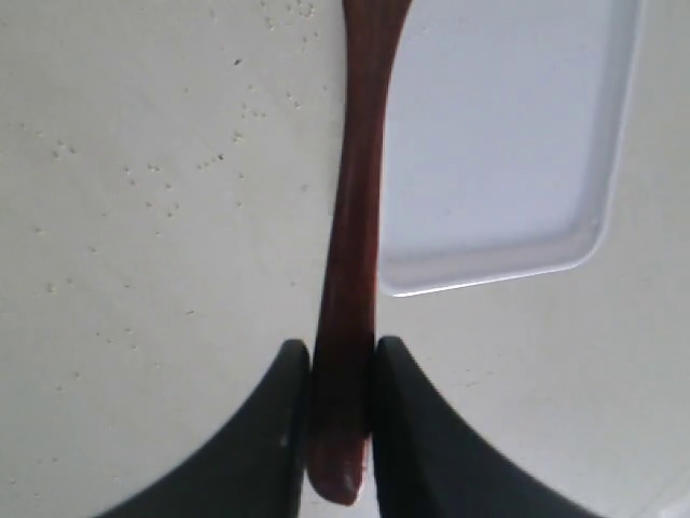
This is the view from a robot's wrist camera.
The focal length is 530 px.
- the spot at (587,126) depth (from camera): 37.2 cm
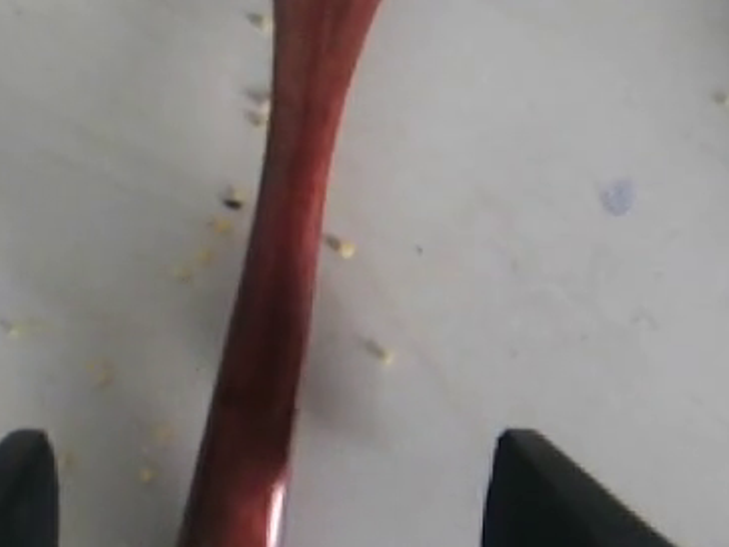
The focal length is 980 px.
- the spot at (393,117) depth (from camera): 13.0 cm
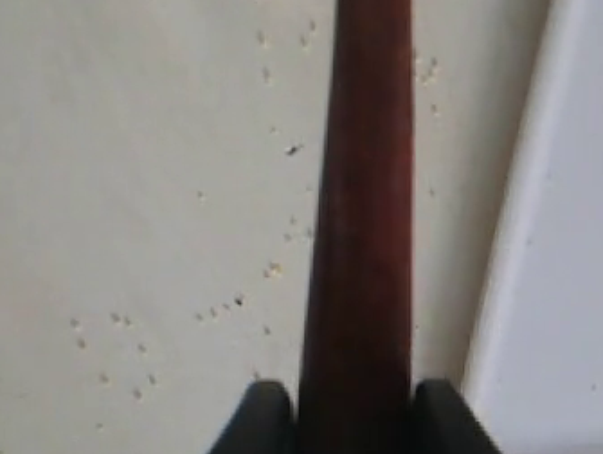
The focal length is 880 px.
- the spot at (227,8) depth (from camera): 22.7 cm
